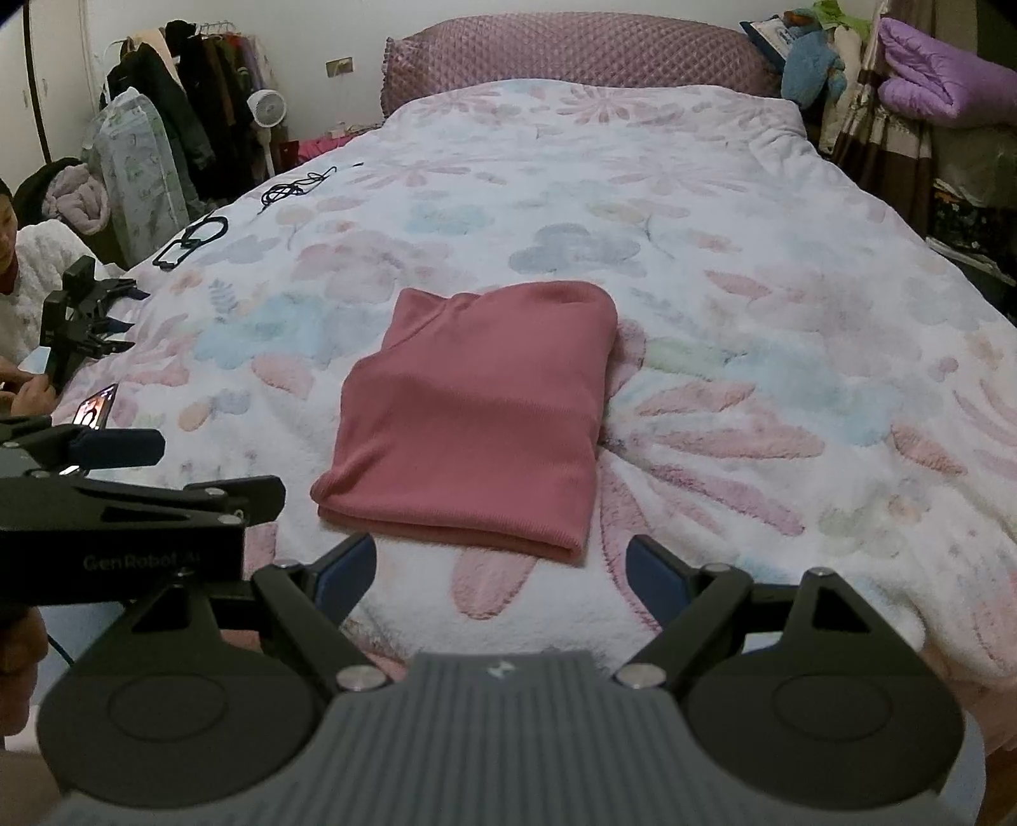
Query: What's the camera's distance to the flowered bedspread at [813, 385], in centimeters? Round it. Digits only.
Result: 38
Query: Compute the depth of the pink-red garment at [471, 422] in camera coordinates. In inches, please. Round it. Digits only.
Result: 13
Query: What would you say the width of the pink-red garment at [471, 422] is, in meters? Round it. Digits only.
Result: 0.19
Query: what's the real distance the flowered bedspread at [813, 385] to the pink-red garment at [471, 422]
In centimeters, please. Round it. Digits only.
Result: 32
